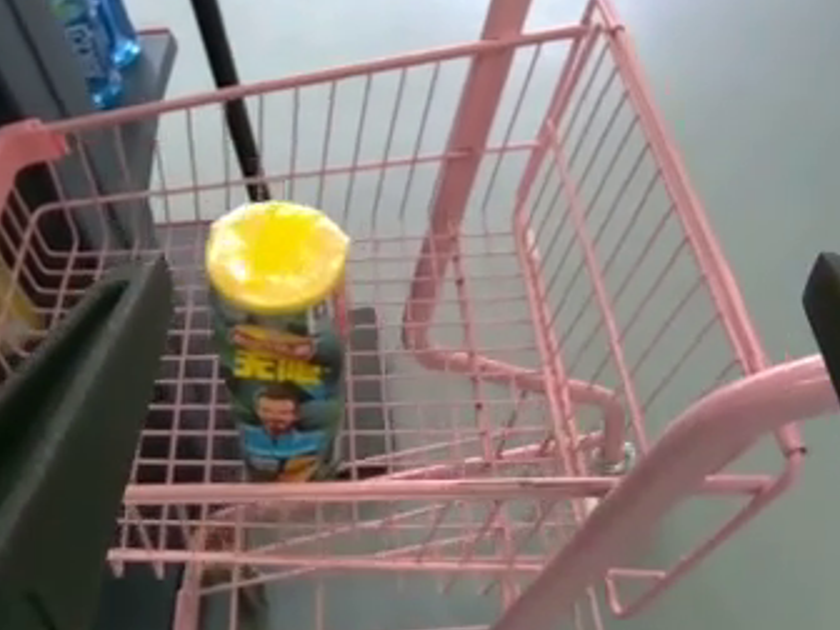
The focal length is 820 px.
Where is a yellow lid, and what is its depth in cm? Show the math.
Location: (278, 246)
Edge pixels: (209, 246), (344, 269)
Span in pixels = sqrt((344 - 209)^2 + (269 - 246)^2) = 137 px
Real span: about 6.5 cm
Distance = focal length * real span / span in pixels = 820 * 6.5 / 137 = 38.9 cm
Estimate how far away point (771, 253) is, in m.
1.484
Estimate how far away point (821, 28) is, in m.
1.923
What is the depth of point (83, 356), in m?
0.099
